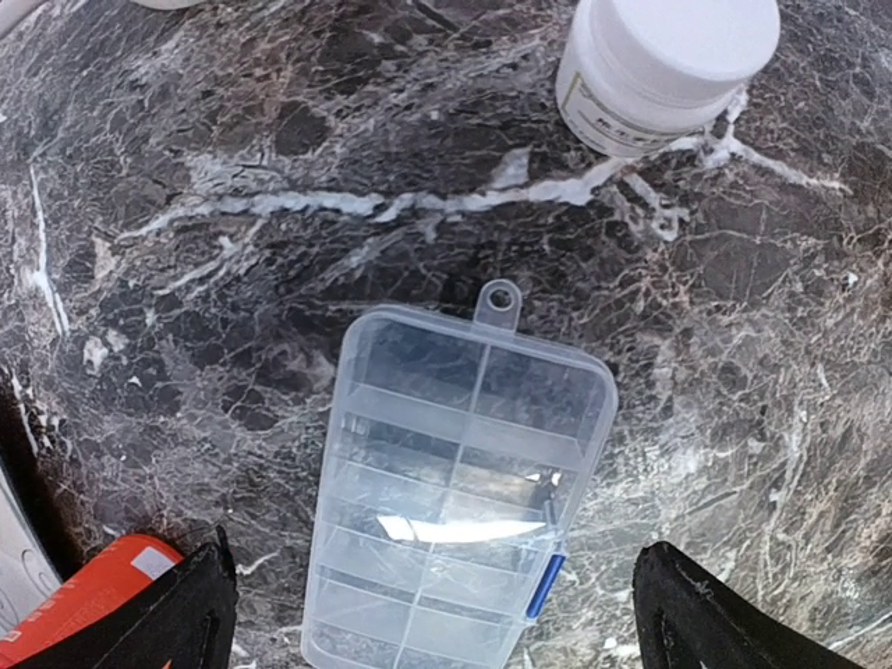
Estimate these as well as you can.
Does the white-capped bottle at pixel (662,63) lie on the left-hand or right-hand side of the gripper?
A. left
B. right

B

